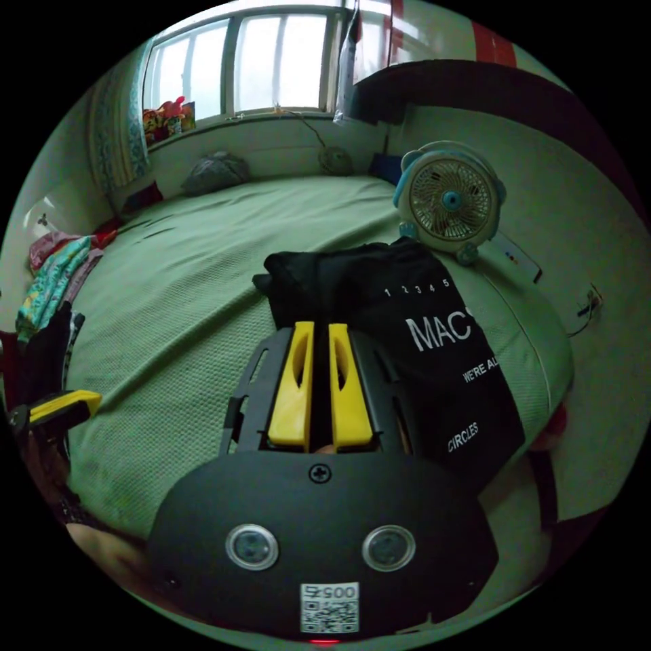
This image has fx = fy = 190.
Work out how far the point at <224, 278> is from the camera's viewpoint. -> 34.0 centimetres
Report the point-to-point distance between the point at <230, 344> and the point at <403, 296>. -> 24.7 centimetres
Camera distance of the point at <403, 296>? -> 23.2 centimetres
I want to know how far the point at <237, 257> is from the camera. -> 37.1 centimetres
What distance is the point at <165, 369> from the camera at? -> 22.0 centimetres
Camera-to-point at <230, 344> range? -> 25.0 centimetres
